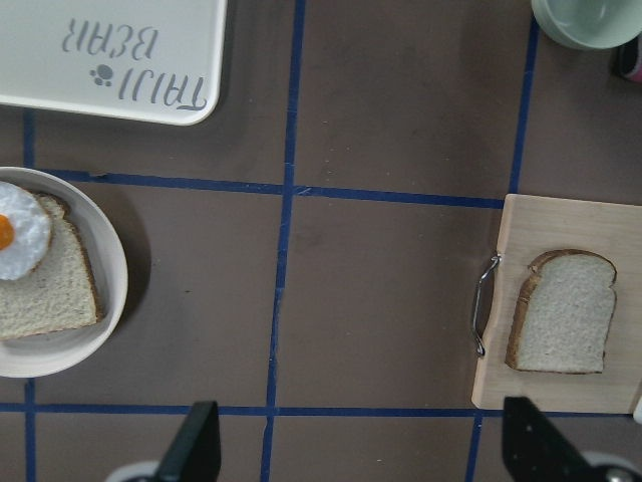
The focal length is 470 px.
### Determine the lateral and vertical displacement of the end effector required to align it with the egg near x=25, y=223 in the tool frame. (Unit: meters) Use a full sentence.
For the TCP to aim directly at the egg near x=25, y=223, the required in-plane correction is 0.280 meters to the left and 0.045 meters up.

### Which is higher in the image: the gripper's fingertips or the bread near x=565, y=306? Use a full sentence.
In the image, the bread near x=565, y=306 appears higher than the gripper's fingertips.

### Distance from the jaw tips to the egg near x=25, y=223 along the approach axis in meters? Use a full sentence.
Only counting the approach direction, the egg near x=25, y=223 is forward of the fingertip plane by 0.264 meters.

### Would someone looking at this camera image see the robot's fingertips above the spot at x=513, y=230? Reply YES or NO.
NO.

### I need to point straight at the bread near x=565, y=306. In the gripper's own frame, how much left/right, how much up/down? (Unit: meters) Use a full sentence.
In the tool frame, pointing the fingers straight at the bread near x=565, y=306 calls for a shift of 0.242 meters to the right and 0.048 meters down.

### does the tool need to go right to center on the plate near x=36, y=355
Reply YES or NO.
NO

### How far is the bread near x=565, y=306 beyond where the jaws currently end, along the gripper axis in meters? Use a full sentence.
Counting only the direction the gripper points, the bread near x=565, y=306 is ahead of the jaw tips by 0.328 meters.

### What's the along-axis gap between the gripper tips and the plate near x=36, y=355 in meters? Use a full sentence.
Projected onto the approach axis, the distance from the fingertips to the plate near x=36, y=355 comes to 0.283 meters.

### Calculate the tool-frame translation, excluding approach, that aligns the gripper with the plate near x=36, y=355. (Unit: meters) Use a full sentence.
To line the gripper up with the plate near x=36, y=355 in its own frame, it should move 0.291 meters to the left and 0.086 meters down.

